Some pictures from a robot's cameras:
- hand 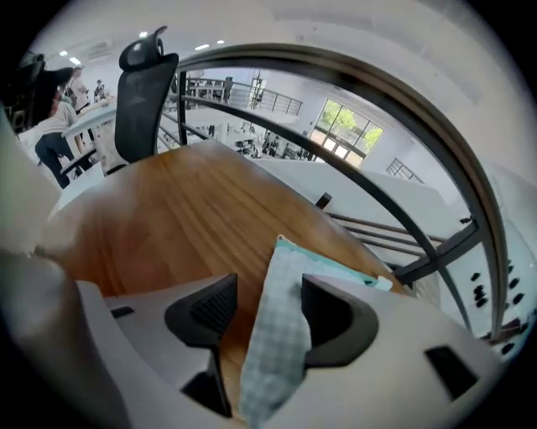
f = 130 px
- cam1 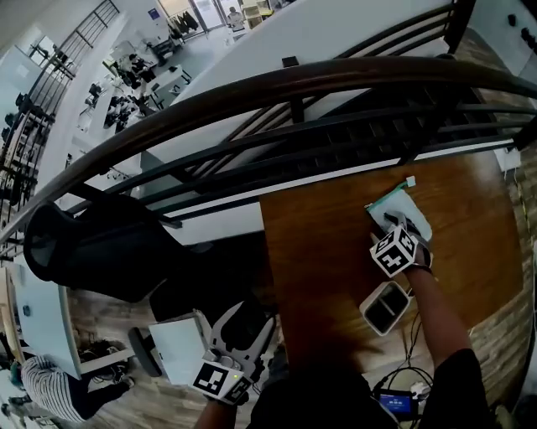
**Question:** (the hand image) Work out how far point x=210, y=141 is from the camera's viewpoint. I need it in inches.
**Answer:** 11.9 inches

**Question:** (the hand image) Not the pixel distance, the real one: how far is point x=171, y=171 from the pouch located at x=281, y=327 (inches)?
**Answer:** 11.4 inches

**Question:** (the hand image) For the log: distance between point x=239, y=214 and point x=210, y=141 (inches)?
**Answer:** 10.2 inches

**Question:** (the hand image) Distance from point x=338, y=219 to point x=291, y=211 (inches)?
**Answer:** 78.5 inches

